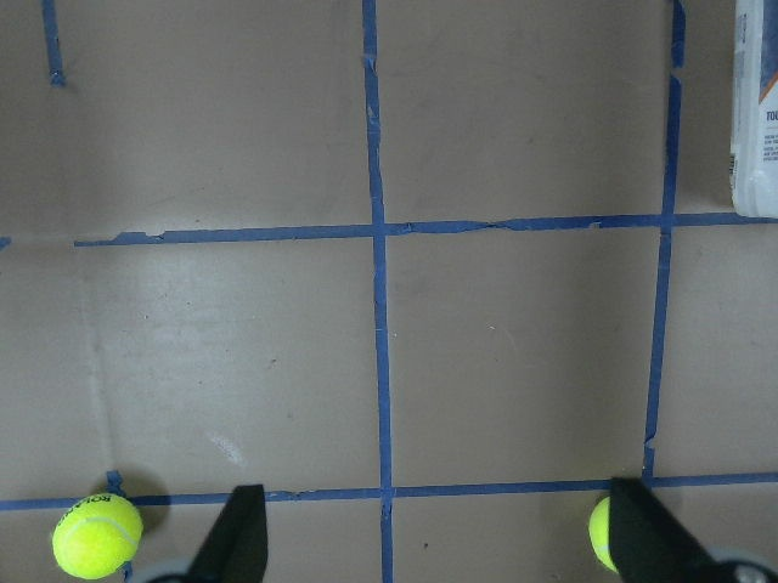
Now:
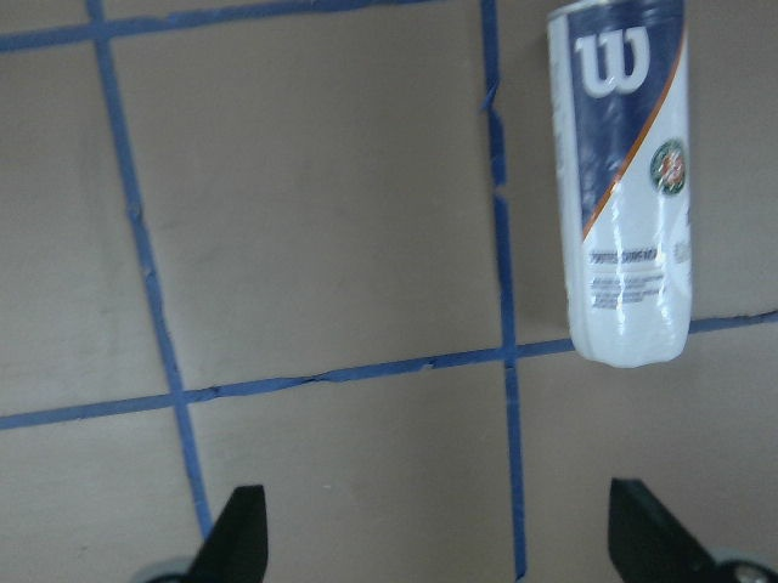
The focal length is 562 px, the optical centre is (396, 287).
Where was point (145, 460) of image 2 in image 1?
[340, 284]
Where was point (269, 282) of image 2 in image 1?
[471, 133]
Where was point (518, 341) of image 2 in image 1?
[676, 211]
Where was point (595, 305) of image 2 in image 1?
[766, 158]
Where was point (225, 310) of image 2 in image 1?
[431, 154]
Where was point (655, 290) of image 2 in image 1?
out of view
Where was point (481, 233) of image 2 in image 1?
[657, 108]
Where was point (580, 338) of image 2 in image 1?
[743, 196]
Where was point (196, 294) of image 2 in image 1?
[409, 137]
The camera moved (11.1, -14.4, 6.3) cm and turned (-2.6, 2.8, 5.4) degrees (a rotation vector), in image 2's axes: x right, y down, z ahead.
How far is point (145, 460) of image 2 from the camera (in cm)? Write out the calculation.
Match in image 1: (340, 284)
Lens distortion: small
Without the rotation = (340, 284) rotated by (2.6, -2.8, -5.4) degrees = (311, 265)
Disparity in y = 265 − 460 = -195 px
Pixels from centre = 265 − 287 = -22 px
Depth = (focal length × move down − pixels from centre × move ahead) / disparity = (562 × (-14.4) − (-22) × 6.3) / (-195) = (-8092.8 − (-138.6)) / (-195) = -7954.2 / (-195) = 40.8 cm
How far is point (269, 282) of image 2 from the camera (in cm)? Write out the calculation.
Match in image 1: (471, 133)
Lens distortion: small
Without the rotation = (471, 133) rotated by (2.6, -2.8, -5.4) degrees = (428, 101)
Disparity in y = 101 − 282 = -181 px
Pixels from centre = 101 − 287 = -186 px
Depth = (focal length × move down − pixels from centre × move ahead) / disparity = (562 × (-14.4) − (-186) × 6.3) / (-181) = (-8092.8 − (-1171.8)) / (-181) = -6921 / (-181) = 38.2 cm
